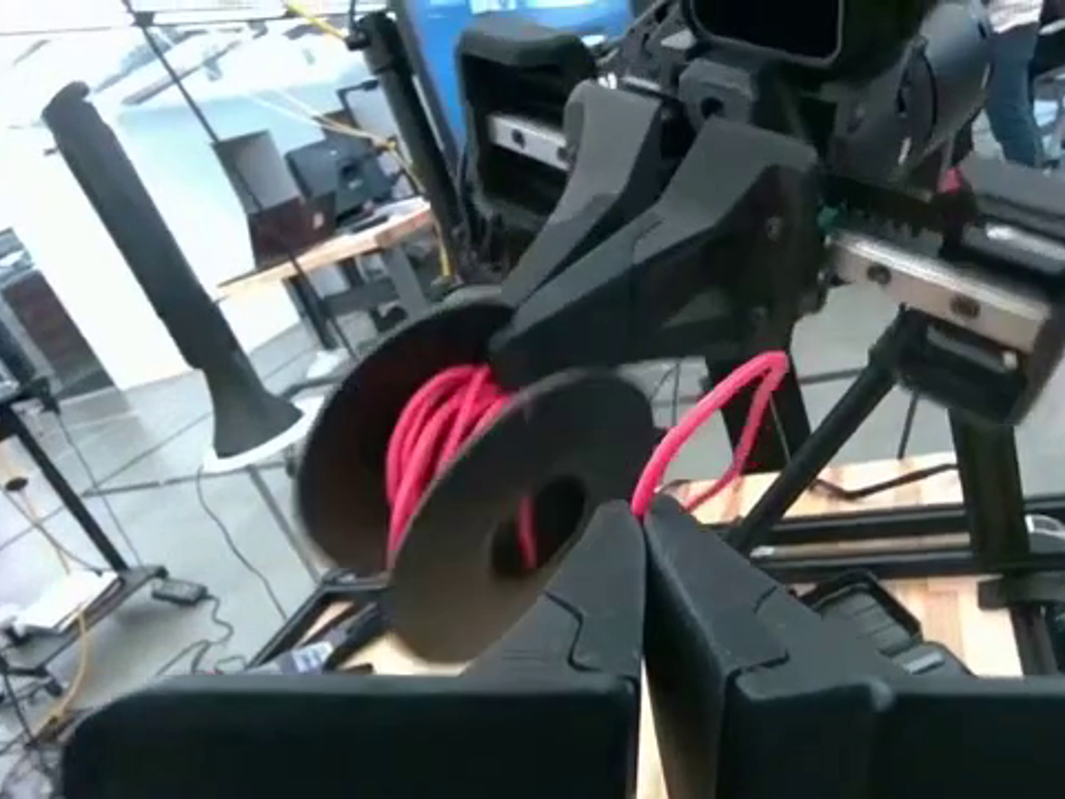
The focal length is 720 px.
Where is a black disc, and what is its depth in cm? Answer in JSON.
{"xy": [560, 453], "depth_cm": 14.3}
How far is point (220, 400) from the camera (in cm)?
206.2
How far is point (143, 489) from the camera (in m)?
4.307
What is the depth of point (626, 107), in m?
0.176
